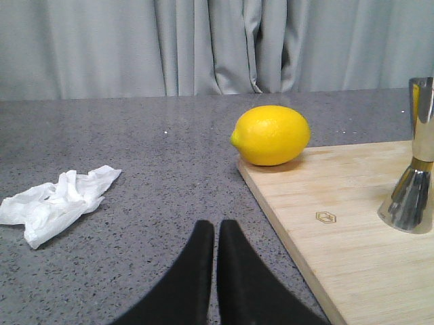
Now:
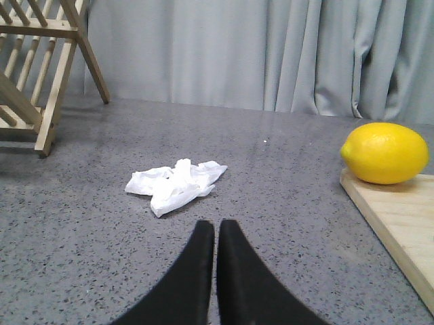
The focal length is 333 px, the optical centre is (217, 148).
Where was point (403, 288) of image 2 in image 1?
[289, 272]
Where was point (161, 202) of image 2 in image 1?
[34, 231]
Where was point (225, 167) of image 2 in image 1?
[119, 171]
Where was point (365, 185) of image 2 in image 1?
[257, 168]
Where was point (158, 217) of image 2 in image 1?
[35, 248]
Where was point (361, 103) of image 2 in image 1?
[259, 78]
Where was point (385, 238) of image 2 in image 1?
[274, 223]
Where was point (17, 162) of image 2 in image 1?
out of view
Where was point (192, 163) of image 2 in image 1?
[80, 173]
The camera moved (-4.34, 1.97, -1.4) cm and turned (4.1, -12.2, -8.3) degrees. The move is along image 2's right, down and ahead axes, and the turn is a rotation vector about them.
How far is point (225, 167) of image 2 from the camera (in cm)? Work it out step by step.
Match in image 1: (119, 171)
Lens distortion: small
Without the rotation = (119, 171) rotated by (-4.1, 12.2, 8.3) degrees = (188, 185)
Shift in x = 188 - 225 = -37 px
Pixels from centre = 188 - 217 = -29 px
Depth = (focal length · move right - pixels from centre · move ahead) / shift = (333 · (-4.34) - (-29) · (-1.4)) / (-37) = (-1445.22 - 40.6) / (-37) = -1485.82 / (-37) = 40.2 cm
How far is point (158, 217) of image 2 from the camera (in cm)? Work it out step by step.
Match in image 1: (35, 248)
Lens distortion: small
Without the rotation = (35, 248) rotated by (-4.1, 12.2, 8.3) degrees = (103, 243)
Shift in x = 103 - 158 = -55 px
Pixels from centre = 103 - 217 = -114 px
Depth = (focal length · move right - pixels from centre · move ahead) / shift = (333 · (-4.34) - (-114) · (-1.4)) / (-55) = (-1445.22 - 159.6) / (-55) = -1604.82 / (-55) = 29.2 cm
